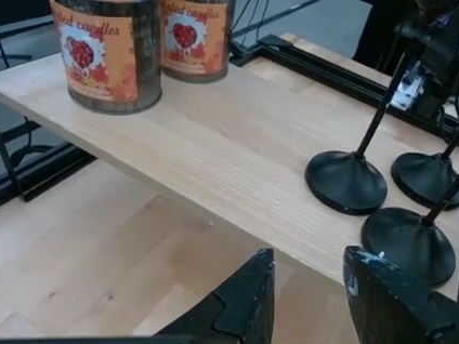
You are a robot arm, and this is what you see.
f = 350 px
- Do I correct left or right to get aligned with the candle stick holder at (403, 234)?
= right
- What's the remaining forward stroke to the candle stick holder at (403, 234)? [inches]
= 4.8
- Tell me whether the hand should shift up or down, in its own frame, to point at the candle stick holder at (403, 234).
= down
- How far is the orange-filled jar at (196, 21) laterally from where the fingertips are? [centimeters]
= left 7.8
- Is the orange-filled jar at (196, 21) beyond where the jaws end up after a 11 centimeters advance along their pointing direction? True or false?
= True.
